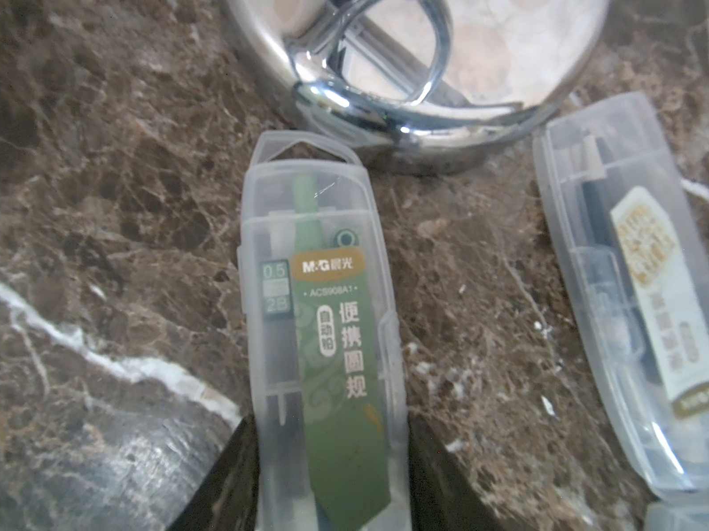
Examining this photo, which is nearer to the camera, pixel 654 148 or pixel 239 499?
pixel 239 499

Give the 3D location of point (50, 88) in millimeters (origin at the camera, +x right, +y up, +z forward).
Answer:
(-101, 55, 91)

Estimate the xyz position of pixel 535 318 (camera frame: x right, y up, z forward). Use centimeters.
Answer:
(6.8, -1.9, 11.9)

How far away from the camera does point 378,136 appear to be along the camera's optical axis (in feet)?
0.317

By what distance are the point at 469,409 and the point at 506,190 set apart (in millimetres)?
79

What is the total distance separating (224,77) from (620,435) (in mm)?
187

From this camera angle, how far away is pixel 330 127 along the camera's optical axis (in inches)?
3.82

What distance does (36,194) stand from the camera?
3.44 inches

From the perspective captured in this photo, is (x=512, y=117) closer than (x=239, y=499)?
No

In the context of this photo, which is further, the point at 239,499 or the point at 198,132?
the point at 198,132

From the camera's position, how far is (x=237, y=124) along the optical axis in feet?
0.334

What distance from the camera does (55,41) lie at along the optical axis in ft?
0.302

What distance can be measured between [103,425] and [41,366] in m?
0.026

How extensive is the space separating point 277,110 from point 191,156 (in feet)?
0.109

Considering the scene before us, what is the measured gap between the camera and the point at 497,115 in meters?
0.103

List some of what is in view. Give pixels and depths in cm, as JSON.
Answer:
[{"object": "chrome stand", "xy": [415, 115], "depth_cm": 9.7}]

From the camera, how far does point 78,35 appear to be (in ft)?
0.307

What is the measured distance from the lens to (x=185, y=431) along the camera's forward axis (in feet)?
0.298
